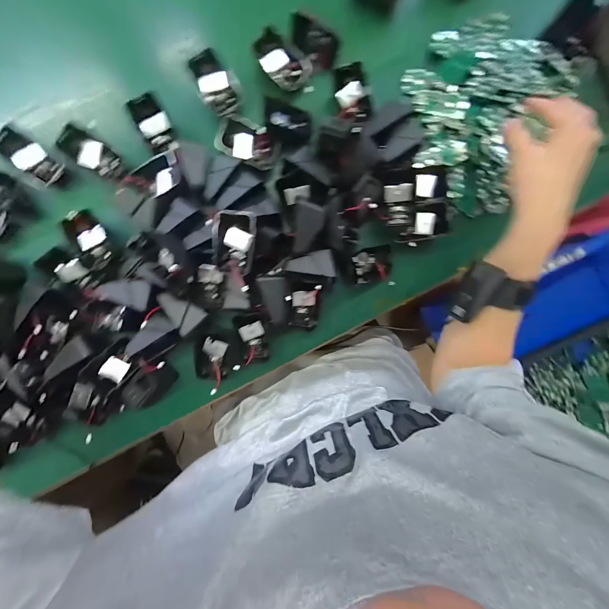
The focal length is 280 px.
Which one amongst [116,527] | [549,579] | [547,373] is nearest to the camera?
[549,579]

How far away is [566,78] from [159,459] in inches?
55.04

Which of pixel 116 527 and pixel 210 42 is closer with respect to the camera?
pixel 116 527

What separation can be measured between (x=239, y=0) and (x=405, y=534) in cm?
85.8

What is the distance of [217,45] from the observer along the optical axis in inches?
23.32

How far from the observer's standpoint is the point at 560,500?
0.168m

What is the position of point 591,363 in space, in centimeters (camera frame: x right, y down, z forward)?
(51.7, 10.6, 50.0)

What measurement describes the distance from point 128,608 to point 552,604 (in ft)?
0.828

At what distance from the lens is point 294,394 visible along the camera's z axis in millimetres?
408

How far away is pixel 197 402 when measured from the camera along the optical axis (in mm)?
389

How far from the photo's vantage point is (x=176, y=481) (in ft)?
1.081

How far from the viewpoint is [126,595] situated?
19.5 cm

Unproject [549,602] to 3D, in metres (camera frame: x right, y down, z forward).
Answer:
(0.121, 0.147, 0.137)

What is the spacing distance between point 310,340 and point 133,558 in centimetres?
26.6

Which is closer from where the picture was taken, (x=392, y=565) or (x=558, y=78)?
(x=392, y=565)

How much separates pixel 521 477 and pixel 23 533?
0.368m

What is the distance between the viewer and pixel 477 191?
1.250ft

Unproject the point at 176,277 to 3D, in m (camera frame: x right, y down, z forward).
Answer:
(-0.155, -0.032, 0.335)

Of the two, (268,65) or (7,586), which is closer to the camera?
(7,586)

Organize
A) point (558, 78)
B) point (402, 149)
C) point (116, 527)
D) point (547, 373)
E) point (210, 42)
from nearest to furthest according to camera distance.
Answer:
point (116, 527), point (402, 149), point (558, 78), point (547, 373), point (210, 42)

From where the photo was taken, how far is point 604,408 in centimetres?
46.1

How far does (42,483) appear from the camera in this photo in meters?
0.412

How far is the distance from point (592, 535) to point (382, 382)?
0.899 feet
